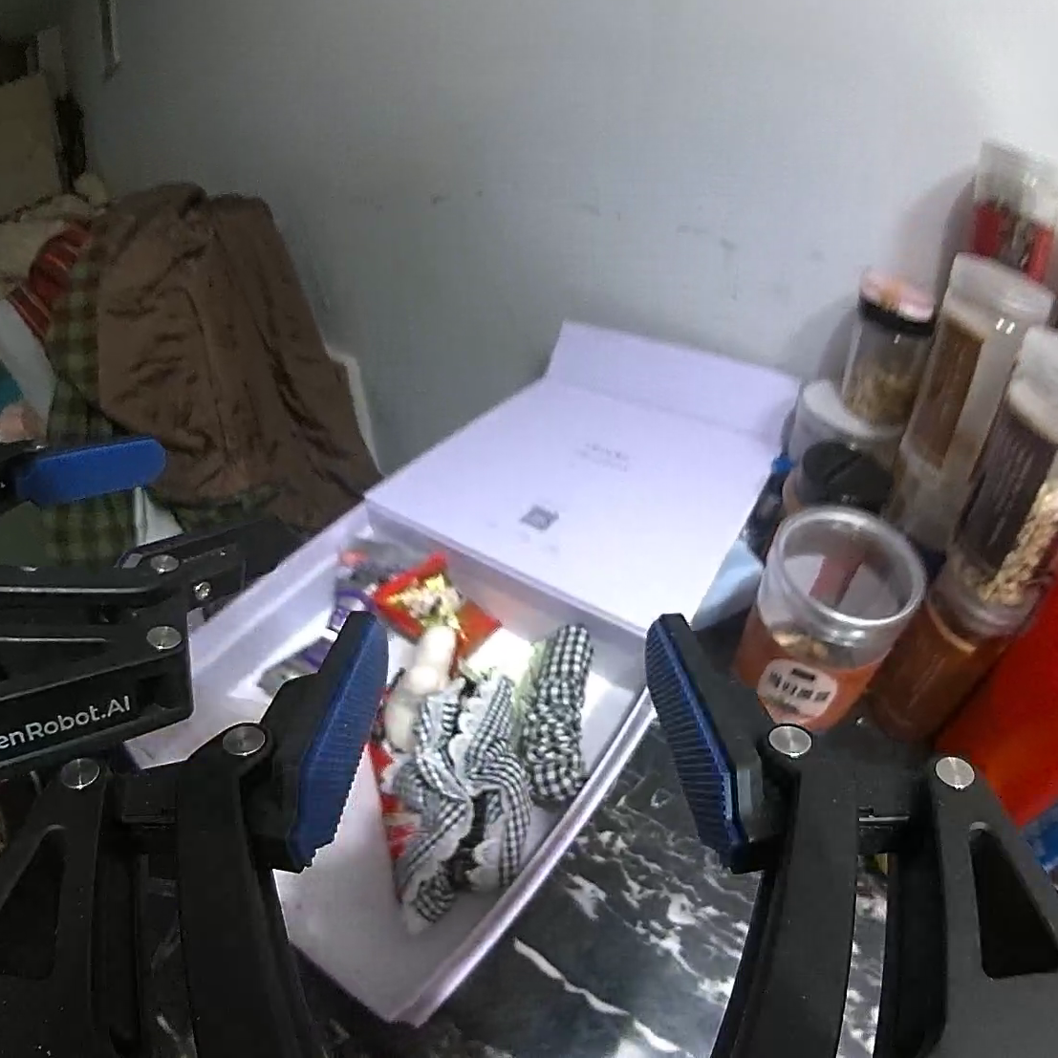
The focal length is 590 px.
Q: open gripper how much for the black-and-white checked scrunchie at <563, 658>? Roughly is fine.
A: ~3 cm
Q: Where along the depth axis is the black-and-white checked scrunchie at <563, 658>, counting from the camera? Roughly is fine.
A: ~28 cm
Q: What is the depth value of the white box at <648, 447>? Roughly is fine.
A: ~43 cm
